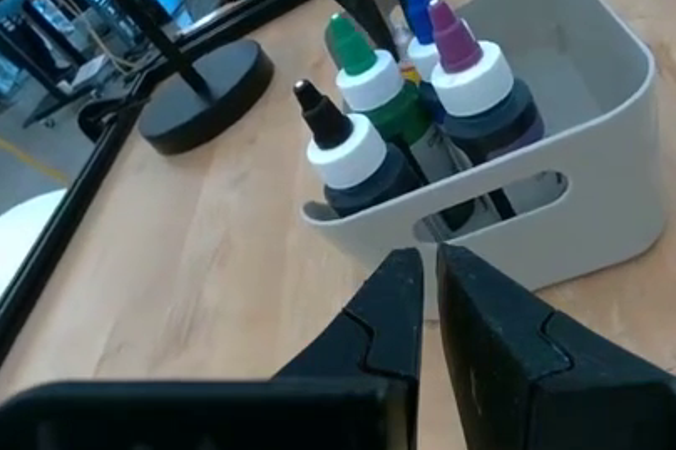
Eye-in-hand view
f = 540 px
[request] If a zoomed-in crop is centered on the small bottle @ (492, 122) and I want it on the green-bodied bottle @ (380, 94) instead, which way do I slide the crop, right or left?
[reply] left
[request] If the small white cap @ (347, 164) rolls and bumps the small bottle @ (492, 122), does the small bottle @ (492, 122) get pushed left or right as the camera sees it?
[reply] right
